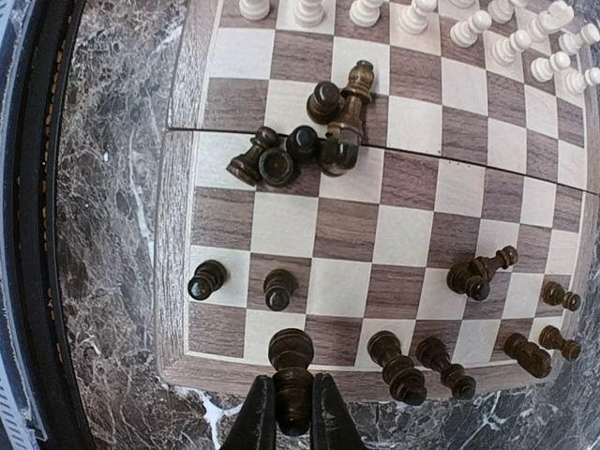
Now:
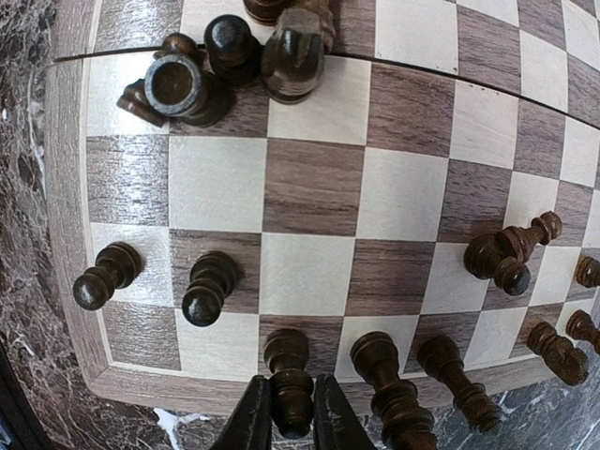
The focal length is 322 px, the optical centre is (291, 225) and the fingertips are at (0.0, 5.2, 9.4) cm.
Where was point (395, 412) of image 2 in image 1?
[396, 372]
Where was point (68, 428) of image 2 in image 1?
[116, 424]
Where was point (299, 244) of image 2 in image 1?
[335, 266]
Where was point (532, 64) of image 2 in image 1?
[496, 141]
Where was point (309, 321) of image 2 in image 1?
[340, 320]
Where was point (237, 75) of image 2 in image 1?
[303, 157]
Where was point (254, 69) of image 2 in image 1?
[314, 154]
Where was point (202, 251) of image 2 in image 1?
[271, 269]
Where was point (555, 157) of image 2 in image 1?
[515, 206]
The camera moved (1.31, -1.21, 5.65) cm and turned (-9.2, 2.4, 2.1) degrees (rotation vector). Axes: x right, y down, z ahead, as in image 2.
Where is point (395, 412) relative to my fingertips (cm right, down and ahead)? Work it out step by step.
Same point in image 1: (396, 372)
Lens distortion: noticeable, but triangulation still works here
Without the rotation = (396, 372) rotated by (9.2, -2.4, -2.1) degrees = (380, 309)
Shift in y = 309 - 412 = -103 px
Pixels from centre = 309 - 225 = 84 px
Depth = (focal length × move down - pixels from centre × move ahead) / shift = (322 × (-1.21) - 84 × 5.65) / (-103) = (-389.62 - 474.6) / (-103) = -864.22 / (-103) = 8.4 cm
Right of the camera ≈ 3.2 cm
Down from the camera ≈ 5.8 cm
From the fingertips = (right, down, depth) - fingertips = (3.2, 5.8, 8.4) - (0.0, 5.2, 9.4) = (3.2, 0.6, -1.0) cm
Between the fingers? maybe
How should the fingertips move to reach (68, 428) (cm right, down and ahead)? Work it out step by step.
Same point in image 1: (116, 424)
Lens distortion: too large to triangulate
Depth by eye ≈ 15.5 cm
Right of the camera ≈ -15.4 cm
Down from the camera ≈ 14.1 cm
From the fingertips = (right, down, depth) - fingertips = (-15.4, 14.1, 15.5) - (0.0, 5.2, 9.4) = (-15.4, 8.9, 6.1) cm
Between the fingers? no
